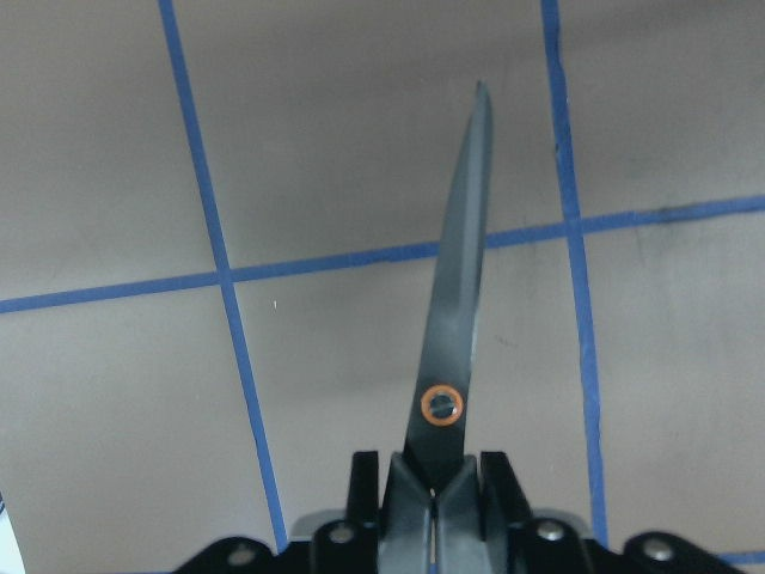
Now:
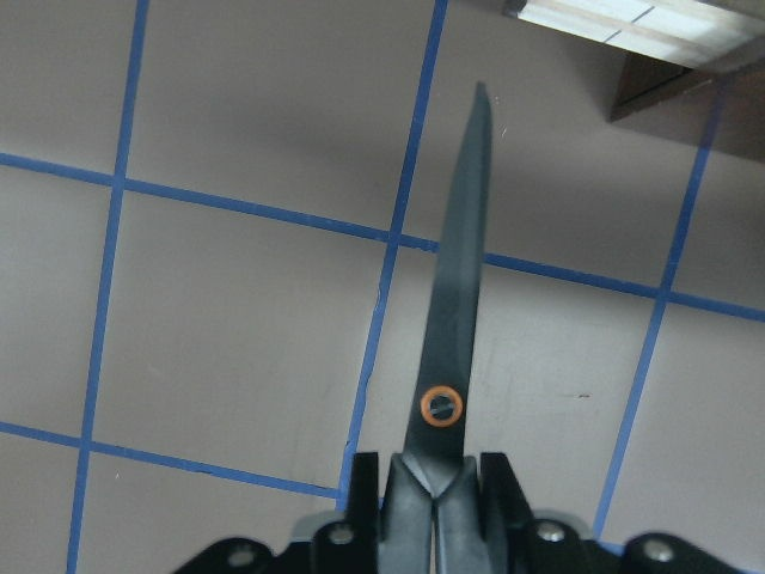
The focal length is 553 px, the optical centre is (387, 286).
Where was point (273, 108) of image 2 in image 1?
out of view
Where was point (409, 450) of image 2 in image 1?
moved
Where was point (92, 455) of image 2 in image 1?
[237, 288]
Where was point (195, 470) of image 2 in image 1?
[366, 264]
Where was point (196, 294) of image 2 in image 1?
[290, 20]
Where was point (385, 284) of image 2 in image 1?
out of view
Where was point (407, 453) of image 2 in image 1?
moved
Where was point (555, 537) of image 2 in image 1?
on the gripper
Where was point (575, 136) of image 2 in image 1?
out of view
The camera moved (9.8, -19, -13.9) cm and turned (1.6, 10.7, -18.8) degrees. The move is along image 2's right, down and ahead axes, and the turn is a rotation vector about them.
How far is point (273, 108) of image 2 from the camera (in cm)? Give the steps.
Same point in image 1: out of view, so can't triangulate
Depth ≈ 46.1 cm
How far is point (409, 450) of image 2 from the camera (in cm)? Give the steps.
Same point in image 1: it moved, so can't triangulate
Depth ≈ 14.6 cm
